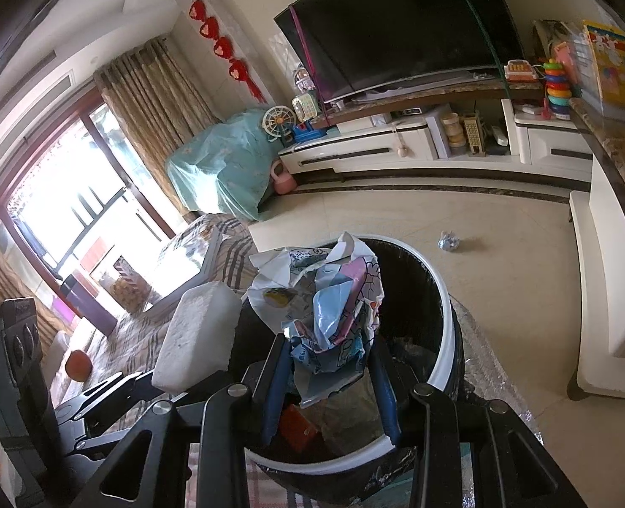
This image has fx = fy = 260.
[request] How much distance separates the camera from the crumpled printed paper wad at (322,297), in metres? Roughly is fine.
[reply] 0.1 m
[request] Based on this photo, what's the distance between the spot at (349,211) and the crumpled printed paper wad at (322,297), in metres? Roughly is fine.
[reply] 1.3 m
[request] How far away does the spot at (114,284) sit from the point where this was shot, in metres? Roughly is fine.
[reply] 0.5 m
